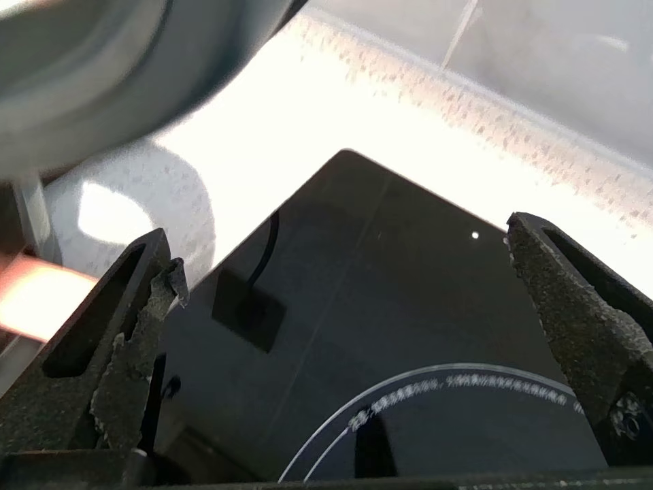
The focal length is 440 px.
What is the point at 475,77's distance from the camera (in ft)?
0.988

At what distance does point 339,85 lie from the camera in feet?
0.973

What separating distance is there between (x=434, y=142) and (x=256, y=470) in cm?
21.9

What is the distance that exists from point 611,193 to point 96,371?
0.979 ft

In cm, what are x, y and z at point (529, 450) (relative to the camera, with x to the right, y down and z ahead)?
(7.3, 7.4, 15.8)

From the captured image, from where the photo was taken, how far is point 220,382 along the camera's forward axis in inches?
5.78

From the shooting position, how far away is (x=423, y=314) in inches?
7.43

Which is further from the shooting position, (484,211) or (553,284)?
(484,211)

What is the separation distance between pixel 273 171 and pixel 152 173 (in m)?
0.061

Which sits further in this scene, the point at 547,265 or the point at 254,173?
the point at 254,173

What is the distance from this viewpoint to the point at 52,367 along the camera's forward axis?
2.82 inches

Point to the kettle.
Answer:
(11,69)

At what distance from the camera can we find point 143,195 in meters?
0.197

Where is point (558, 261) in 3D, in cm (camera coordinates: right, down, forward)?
(5.0, 0.4, 9.7)

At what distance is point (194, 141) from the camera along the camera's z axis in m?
0.232

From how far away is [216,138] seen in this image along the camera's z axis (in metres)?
0.237
